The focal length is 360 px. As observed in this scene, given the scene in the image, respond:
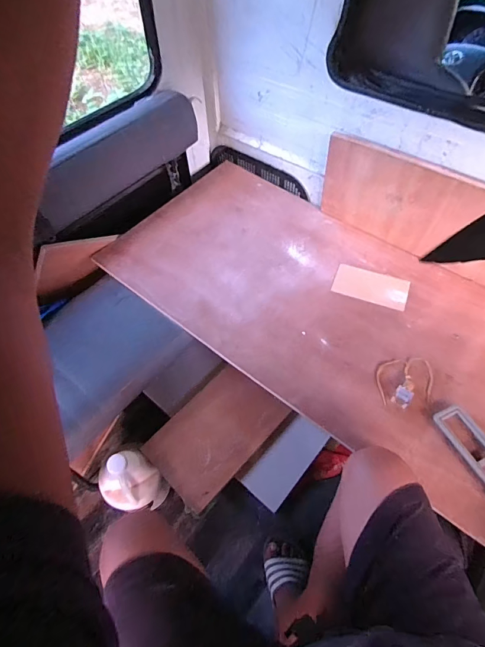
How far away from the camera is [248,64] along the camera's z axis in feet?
3.046

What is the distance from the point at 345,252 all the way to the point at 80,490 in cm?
92.5

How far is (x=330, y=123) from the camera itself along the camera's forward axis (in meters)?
0.905

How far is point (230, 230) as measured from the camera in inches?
40.05

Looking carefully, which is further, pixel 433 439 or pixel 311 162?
pixel 311 162

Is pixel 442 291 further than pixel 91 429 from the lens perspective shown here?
Yes

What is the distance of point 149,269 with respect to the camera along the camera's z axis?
0.940 meters

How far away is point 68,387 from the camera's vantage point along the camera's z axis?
734 millimetres

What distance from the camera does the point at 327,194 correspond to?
39.19 inches

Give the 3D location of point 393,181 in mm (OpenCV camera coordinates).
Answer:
(356, -335, 859)

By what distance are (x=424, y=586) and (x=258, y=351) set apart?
0.479m

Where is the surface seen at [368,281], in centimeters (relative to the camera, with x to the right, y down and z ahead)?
(31.6, -10.6, 91.4)

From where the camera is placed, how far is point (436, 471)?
65.3 cm

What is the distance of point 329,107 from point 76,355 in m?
0.824

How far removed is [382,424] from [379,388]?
77mm

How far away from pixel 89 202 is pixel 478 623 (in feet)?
3.465

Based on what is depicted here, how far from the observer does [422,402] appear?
0.720 metres

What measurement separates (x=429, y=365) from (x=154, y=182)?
0.880m

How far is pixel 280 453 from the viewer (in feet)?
2.705

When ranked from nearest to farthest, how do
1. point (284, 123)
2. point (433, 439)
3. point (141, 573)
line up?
point (141, 573)
point (433, 439)
point (284, 123)

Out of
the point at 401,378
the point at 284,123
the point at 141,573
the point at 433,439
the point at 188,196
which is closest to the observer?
the point at 141,573

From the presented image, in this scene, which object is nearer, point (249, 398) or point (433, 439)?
point (433, 439)

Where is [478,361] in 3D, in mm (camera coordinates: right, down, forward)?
(506, 80, 778)
